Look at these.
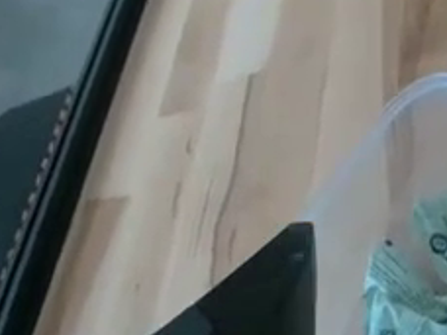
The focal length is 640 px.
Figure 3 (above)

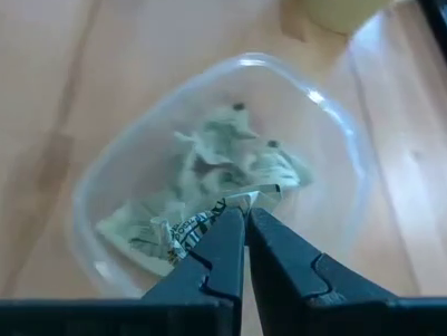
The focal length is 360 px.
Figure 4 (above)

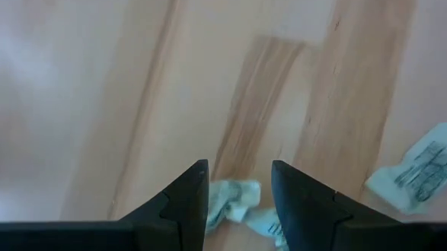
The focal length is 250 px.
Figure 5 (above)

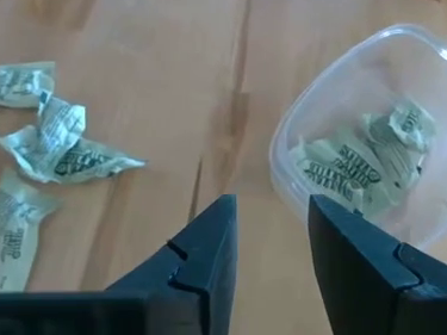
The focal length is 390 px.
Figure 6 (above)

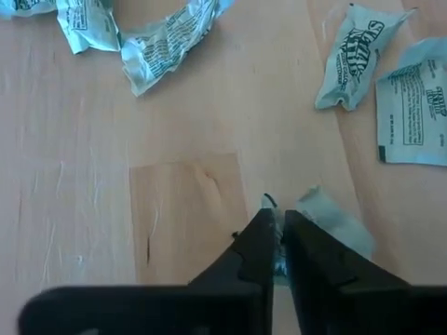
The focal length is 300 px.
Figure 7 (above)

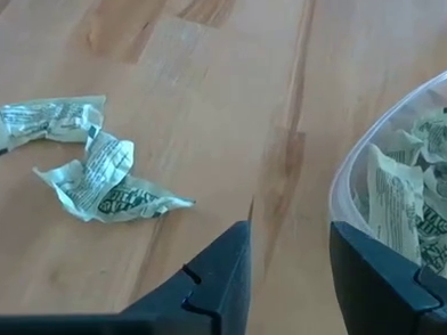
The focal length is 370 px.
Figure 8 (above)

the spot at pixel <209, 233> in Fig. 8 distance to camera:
0.19 m
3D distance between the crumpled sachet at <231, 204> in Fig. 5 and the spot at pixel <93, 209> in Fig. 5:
0.09 m
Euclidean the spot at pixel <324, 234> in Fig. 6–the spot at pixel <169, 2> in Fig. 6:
0.22 m
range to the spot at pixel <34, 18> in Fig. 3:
2.89 m
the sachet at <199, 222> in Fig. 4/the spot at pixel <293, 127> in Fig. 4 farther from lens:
The spot at pixel <293, 127> in Fig. 4
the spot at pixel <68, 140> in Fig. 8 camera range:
0.20 m
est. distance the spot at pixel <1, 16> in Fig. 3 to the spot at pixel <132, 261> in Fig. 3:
3.02 m
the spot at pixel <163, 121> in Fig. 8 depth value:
0.21 m
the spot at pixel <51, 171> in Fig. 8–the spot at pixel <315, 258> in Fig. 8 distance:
0.13 m
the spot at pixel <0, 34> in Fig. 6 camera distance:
0.23 m
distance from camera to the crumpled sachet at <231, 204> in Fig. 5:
0.14 m
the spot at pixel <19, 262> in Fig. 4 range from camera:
0.14 m
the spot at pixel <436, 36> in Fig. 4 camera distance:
0.41 m
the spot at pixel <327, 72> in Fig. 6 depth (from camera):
0.20 m
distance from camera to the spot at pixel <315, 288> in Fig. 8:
0.18 m
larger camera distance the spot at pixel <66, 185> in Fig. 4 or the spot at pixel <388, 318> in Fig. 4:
The spot at pixel <66, 185> in Fig. 4
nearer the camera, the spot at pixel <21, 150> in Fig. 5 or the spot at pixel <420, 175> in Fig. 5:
The spot at pixel <420, 175> in Fig. 5
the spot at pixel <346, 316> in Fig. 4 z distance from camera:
0.05 m
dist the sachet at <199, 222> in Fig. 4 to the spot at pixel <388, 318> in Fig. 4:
0.13 m
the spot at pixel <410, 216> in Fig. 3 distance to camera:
0.26 m
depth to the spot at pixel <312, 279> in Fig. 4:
0.07 m
